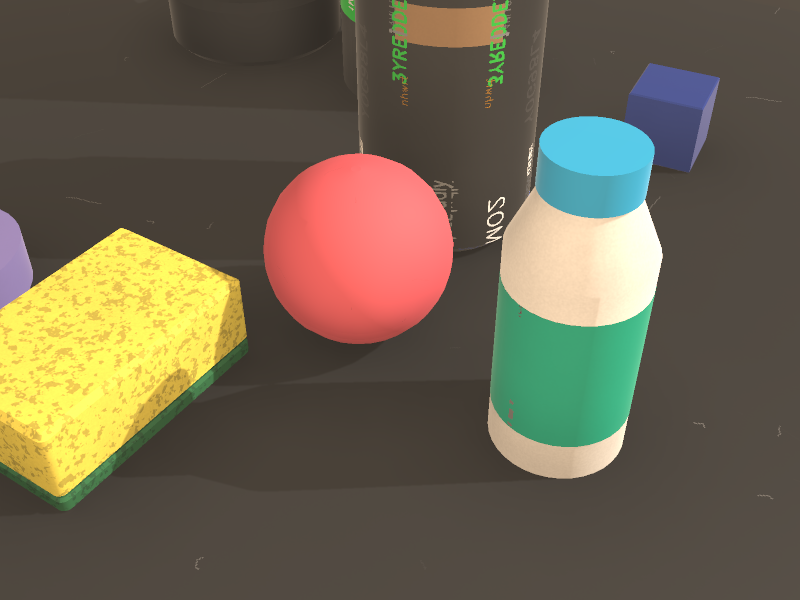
Prompt: How far from the camera would you say the ball located at (358, 248) is in cm?
Response: 31.5 cm

Prompt: Identify the one closer to the camera: the cube located at (673, 113) or the sponge located at (108, 360).
Response: the sponge

Prompt: Distance of the cube located at (673, 113) relative to the sponge located at (108, 360) in cm?
Response: 26.6 cm

